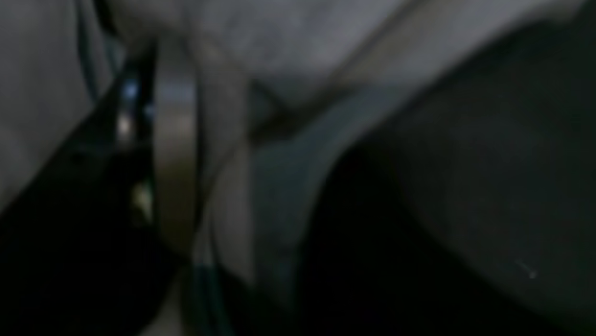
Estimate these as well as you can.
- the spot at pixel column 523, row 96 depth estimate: 181 mm
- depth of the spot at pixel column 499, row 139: 187 mm
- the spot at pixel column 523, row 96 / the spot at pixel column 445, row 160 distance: 31 mm
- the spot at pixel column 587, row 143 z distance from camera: 185 mm
